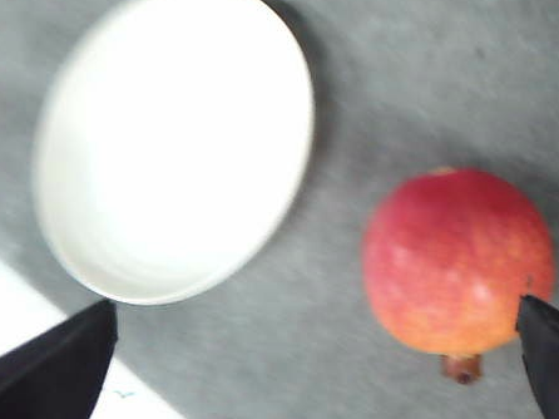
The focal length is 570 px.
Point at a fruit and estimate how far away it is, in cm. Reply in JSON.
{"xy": [455, 243], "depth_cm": 21.7}
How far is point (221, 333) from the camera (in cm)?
33.5
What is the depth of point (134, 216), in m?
0.373
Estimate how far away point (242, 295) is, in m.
0.335
